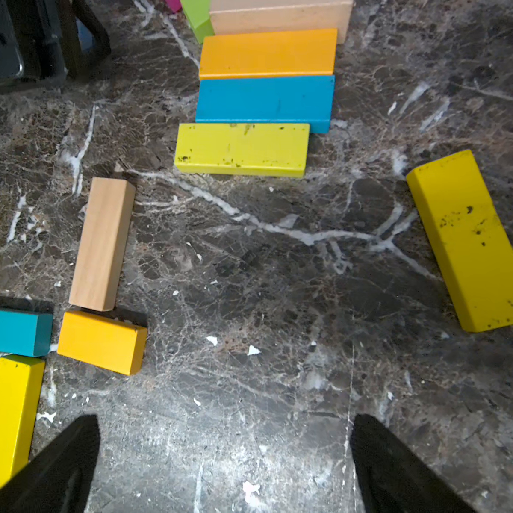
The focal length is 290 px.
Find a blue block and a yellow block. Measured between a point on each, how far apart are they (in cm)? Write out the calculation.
Blue block: pixel (287, 98), depth: about 19.0 cm
Yellow block: pixel (487, 284), depth: about 15.4 cm
Offset across the image: about 14.9 cm
Depth offset = 19.0 - 15.4 = 3.6 cm
Distance = sqrt(offset across the image^2 + depth offset^2) = sqrt(14.9^2 + 3.6^2) = 15.3 cm
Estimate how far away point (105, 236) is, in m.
0.21
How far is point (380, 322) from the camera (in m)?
0.17
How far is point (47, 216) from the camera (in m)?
0.24
